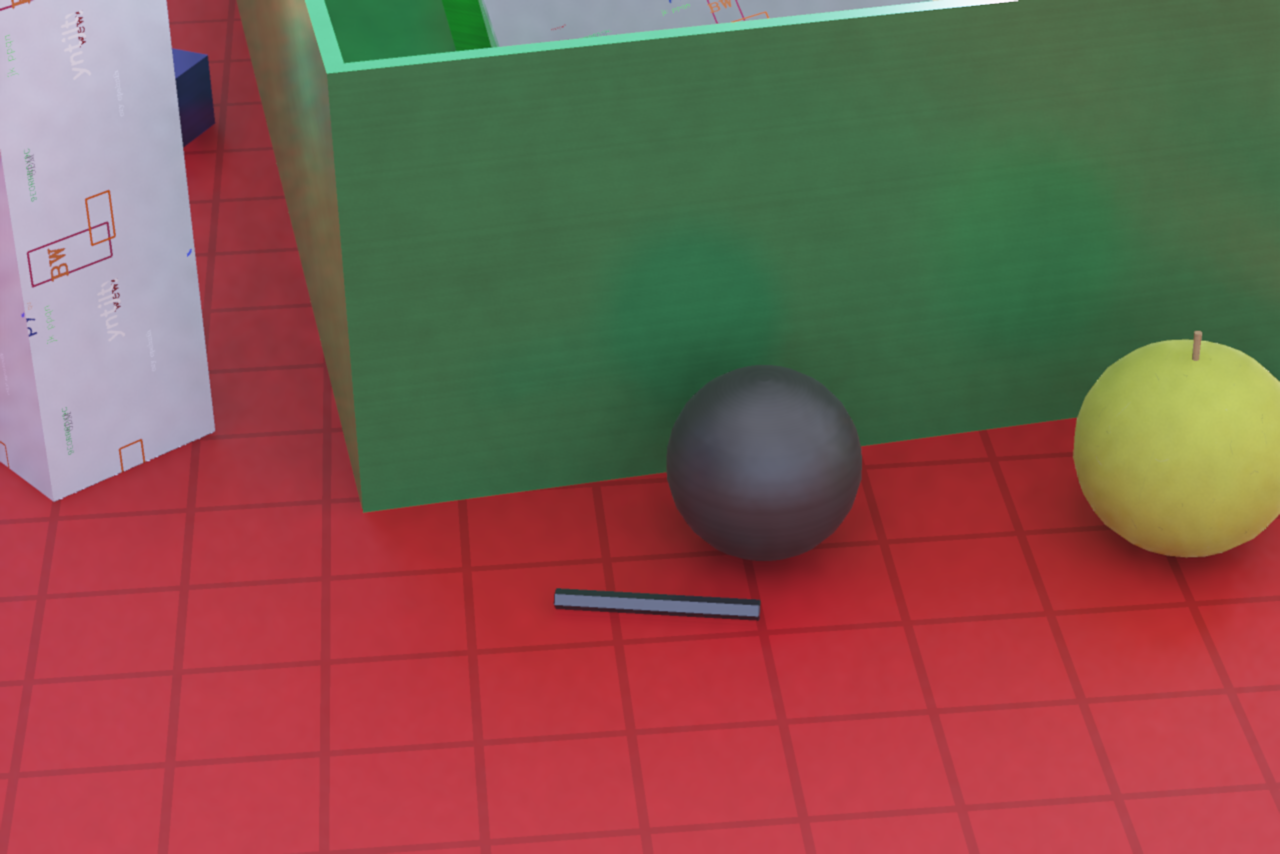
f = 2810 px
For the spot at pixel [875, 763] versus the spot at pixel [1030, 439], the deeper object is the spot at pixel [1030, 439].
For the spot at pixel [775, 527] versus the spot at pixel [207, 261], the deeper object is the spot at pixel [207, 261].
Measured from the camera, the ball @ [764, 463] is 92cm away.
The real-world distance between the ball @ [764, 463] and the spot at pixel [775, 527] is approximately 2cm.
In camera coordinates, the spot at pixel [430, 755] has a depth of 88cm.
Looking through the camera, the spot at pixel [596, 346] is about 98cm away.
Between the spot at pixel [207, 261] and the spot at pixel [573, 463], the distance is 23cm.
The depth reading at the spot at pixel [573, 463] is 100cm.
